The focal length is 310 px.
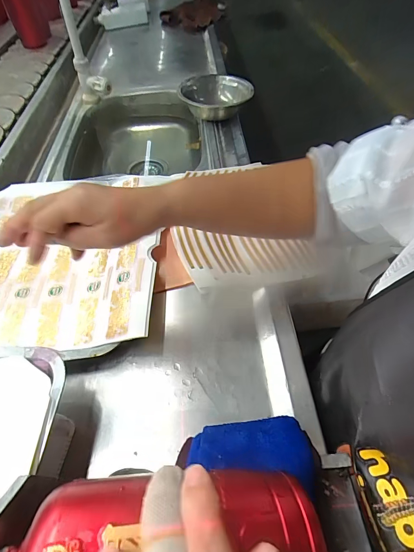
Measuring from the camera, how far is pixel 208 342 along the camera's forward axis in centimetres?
46.5

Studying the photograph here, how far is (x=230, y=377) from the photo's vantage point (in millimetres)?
344

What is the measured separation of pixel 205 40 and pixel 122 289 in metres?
1.203

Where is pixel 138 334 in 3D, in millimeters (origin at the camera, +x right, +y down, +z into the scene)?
(-77, 66, 342)

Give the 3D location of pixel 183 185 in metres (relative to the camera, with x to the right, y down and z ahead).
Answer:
(-0.022, -0.087, 0.294)

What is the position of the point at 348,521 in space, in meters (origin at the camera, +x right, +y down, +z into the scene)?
(0.115, 0.200, 0.250)

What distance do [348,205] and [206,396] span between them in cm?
24.4

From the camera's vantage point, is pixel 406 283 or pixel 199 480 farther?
pixel 406 283

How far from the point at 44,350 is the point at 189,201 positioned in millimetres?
205

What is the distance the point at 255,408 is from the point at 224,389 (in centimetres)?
3.8

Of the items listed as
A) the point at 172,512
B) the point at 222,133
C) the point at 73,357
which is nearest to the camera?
the point at 172,512

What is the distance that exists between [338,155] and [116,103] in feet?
2.342

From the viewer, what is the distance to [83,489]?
19.2 centimetres

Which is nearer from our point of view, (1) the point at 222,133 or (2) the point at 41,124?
(1) the point at 222,133

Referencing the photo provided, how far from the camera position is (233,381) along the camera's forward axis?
341 millimetres

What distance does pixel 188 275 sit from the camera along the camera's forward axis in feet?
1.385

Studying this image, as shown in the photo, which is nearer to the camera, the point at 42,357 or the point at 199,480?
the point at 199,480

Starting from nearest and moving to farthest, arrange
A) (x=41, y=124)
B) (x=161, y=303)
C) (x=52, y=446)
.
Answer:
(x=52, y=446) < (x=161, y=303) < (x=41, y=124)

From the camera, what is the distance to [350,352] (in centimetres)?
26.0

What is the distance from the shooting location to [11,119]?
0.728 metres

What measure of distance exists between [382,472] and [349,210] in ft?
0.710

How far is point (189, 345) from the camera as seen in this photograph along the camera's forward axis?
465mm

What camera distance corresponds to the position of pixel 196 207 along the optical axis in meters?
0.303
